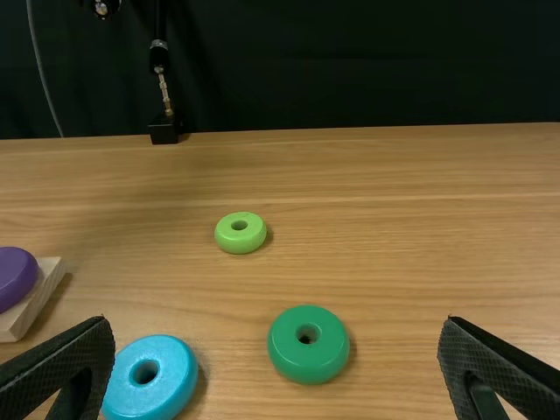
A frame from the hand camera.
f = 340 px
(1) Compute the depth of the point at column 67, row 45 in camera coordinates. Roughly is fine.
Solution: roughly 64 cm
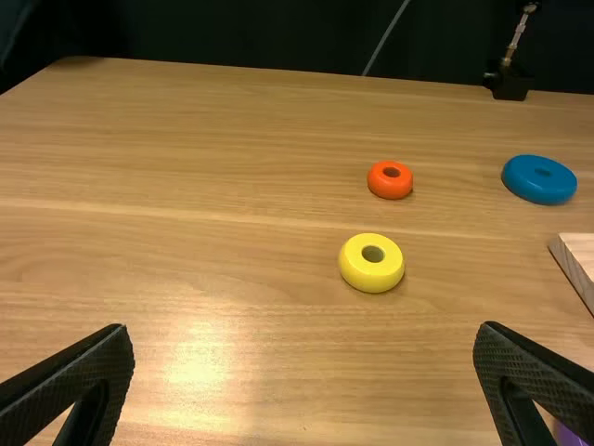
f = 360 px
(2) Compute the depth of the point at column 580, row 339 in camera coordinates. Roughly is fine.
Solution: roughly 24 cm
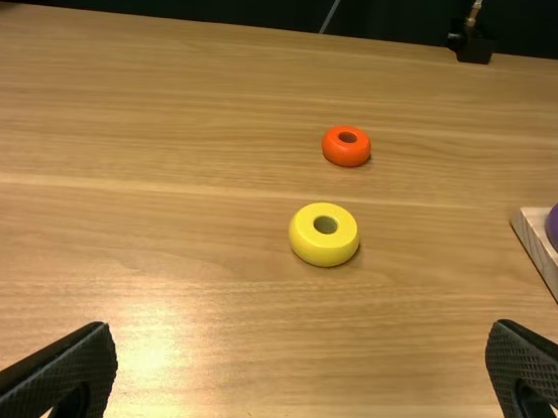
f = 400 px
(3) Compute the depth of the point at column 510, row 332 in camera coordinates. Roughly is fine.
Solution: roughly 7 cm
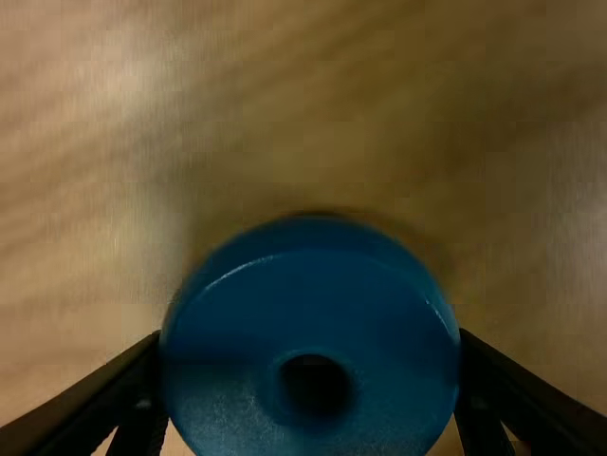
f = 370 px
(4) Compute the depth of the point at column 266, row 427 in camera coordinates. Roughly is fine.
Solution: roughly 7 cm
